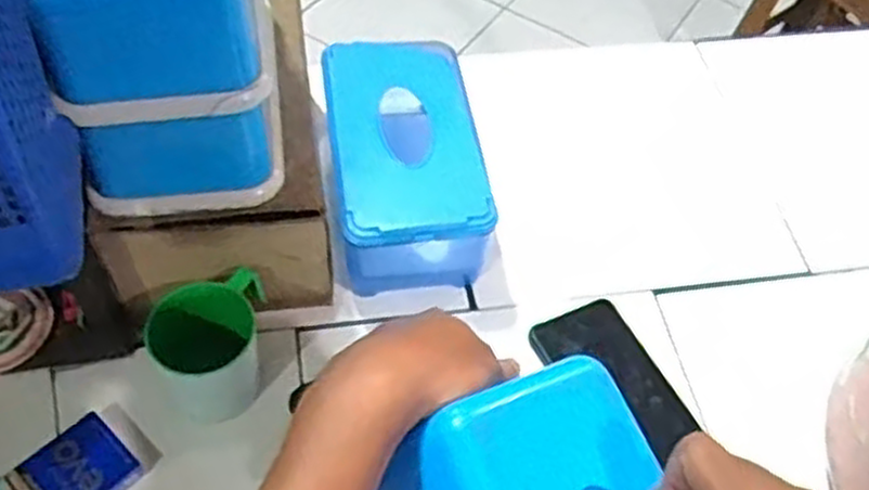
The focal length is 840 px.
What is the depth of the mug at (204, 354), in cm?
59.8
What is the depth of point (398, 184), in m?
0.659
